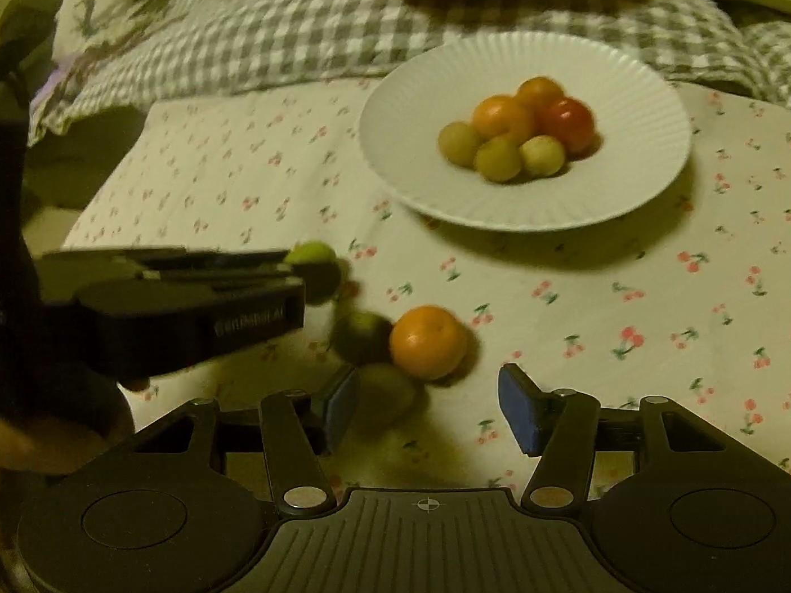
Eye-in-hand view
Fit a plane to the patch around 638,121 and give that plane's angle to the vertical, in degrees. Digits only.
60
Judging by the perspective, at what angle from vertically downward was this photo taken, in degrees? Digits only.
34
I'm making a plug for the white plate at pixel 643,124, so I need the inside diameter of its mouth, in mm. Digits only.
198
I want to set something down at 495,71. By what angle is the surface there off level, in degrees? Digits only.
26
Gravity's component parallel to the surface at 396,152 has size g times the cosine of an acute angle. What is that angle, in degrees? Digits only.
59
